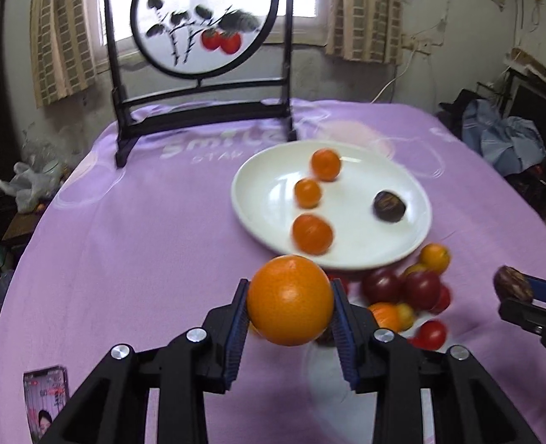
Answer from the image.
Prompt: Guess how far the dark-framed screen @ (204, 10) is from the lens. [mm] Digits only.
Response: 328

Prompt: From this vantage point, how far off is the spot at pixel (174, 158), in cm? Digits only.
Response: 42.6

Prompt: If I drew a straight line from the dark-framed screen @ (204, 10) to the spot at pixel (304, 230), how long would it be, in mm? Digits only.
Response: 418

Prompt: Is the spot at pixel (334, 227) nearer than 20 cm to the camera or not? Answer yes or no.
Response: No.

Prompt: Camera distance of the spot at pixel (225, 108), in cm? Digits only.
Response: 47.9

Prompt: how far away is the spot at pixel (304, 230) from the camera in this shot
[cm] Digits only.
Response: 25.2

